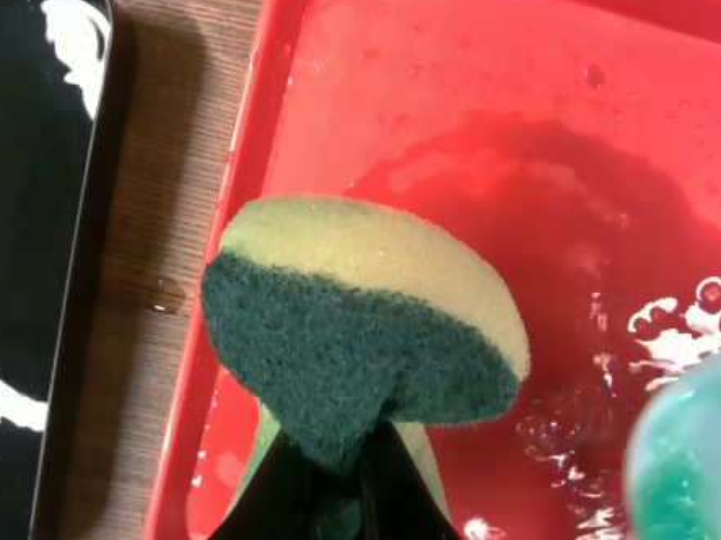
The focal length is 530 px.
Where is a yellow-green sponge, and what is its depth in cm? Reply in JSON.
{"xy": [365, 329], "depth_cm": 6.9}
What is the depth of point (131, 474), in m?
0.225
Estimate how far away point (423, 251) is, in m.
0.075
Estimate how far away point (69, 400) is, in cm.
21.4
